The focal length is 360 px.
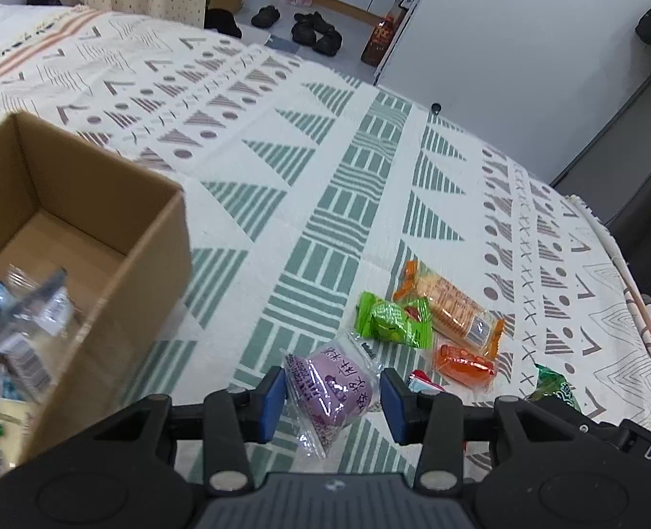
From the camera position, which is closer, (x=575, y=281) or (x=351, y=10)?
(x=575, y=281)

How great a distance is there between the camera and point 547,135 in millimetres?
1268

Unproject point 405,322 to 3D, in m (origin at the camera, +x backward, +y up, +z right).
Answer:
(-0.244, -0.040, 0.056)

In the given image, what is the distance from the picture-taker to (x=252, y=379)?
21.7cm

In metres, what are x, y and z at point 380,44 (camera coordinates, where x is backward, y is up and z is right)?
(-1.528, 1.102, 0.264)

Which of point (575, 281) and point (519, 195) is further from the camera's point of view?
point (519, 195)

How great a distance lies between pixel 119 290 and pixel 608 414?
0.461 m

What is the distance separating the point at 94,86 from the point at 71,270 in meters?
0.292

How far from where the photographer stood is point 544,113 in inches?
47.25

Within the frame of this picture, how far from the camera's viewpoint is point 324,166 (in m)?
0.363

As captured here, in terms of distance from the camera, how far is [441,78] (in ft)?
4.216

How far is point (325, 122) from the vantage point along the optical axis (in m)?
0.412

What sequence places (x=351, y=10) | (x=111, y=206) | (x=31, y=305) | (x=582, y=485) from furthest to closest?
1. (x=351, y=10)
2. (x=111, y=206)
3. (x=31, y=305)
4. (x=582, y=485)

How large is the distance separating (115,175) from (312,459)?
0.199 meters

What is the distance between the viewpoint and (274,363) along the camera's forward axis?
0.228 m

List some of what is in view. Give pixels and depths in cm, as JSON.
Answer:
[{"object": "patterned tablecloth", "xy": [347, 172], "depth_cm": 36.8}, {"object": "purple packet", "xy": [332, 391], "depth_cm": 13.7}, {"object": "long cracker pack", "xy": [453, 308], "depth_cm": 27.8}, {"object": "small orange packet", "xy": [465, 366], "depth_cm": 25.3}, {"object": "cardboard box", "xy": [96, 268], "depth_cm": 21.1}, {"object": "bright green packet", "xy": [393, 320], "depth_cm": 24.4}]

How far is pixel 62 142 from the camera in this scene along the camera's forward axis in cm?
15.7

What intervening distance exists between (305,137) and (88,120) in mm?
247
